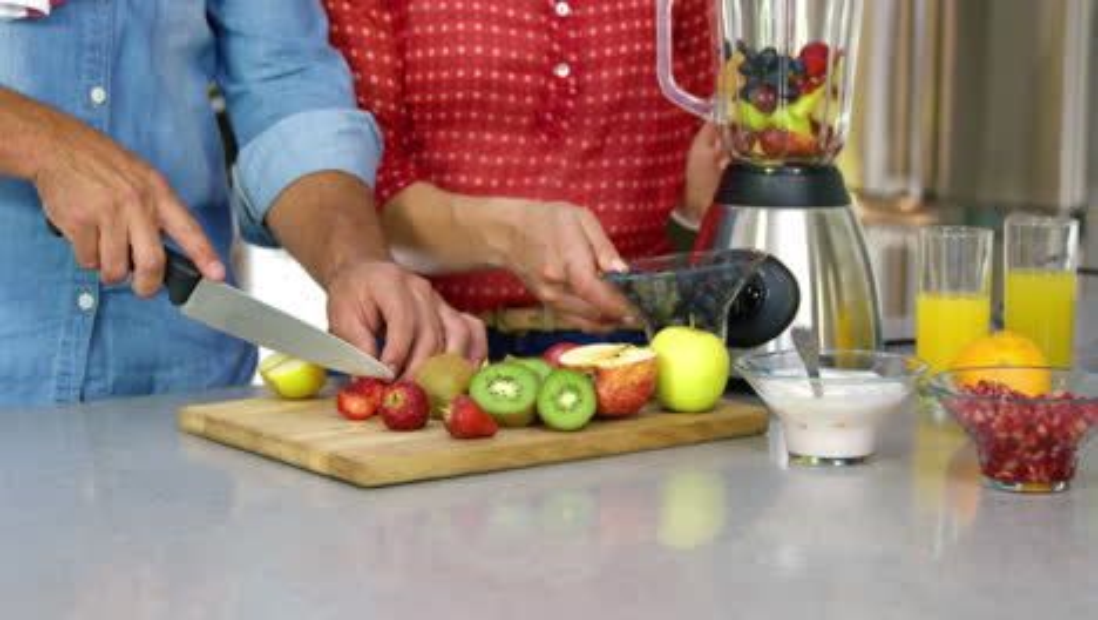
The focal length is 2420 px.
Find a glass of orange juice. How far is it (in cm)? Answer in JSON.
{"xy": [1042, 282], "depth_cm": 222.6}
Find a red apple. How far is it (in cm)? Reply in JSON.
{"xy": [615, 376], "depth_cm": 206.3}
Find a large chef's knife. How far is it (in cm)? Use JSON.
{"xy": [259, 320], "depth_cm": 211.7}
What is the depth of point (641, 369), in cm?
207.1
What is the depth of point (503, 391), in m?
2.048
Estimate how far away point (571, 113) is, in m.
2.588
